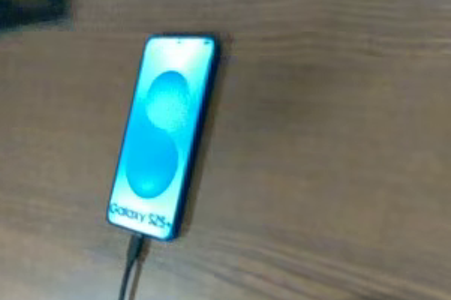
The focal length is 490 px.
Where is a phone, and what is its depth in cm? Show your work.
Position in the image: (180, 56)
Opposite edges: (140, 233), (184, 37)
Size in pixels = sqrt((184 - 140)^2 + (233 - 37)^2) = 201 px
Real size: about 15.7 cm
Distance = focal length * real size / size in pixels = 490 * 15.7 / 201 = 38.3 cm
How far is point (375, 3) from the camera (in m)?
0.315
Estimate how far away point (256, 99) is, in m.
0.352
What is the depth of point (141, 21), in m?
0.423
